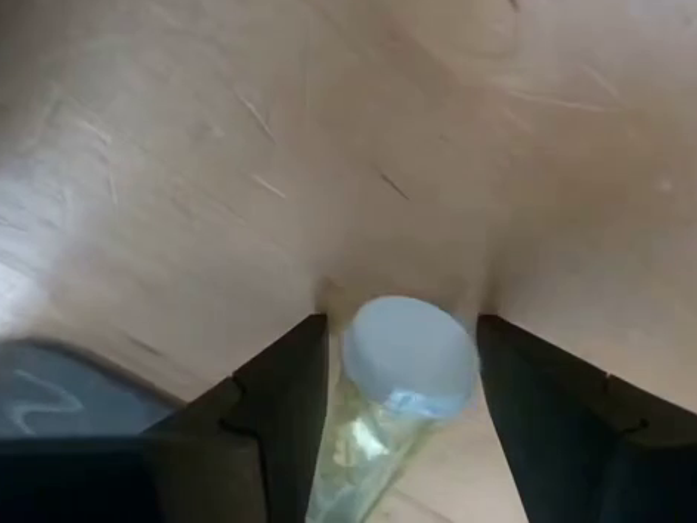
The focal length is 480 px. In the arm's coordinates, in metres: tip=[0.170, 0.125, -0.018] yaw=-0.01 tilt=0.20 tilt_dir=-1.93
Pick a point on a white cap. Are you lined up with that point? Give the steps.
White cap: at (405, 368)
Going straight down, the gripper lands at: (412, 335)
Error right in the image ≈ -0.001 m
Error up in the image ≈ 0.002 m
Image right, in the arm's axes = (cos(yaw), sin(yaw)) = (cos(-0.01), sin(-0.01)) = (1.000, -0.010)
Image up, in the arm's axes = (-sin(yaw), cos(yaw)) = (0.010, 1.000)
Move = error right × image right + error up × image up = -0.001 × (1.000, -0.010) + 0.002 × (0.010, 1.000) = (-0.001, 0.002) m
Target = tip + move = (0.170, 0.125) + (-0.001, 0.002) = (0.169, 0.127) m
Length of the move = √((-0.001)² + 0.002²) = 0.002 m
Lined up (within 0.02 m)? 0.002 < 0.02, so yes
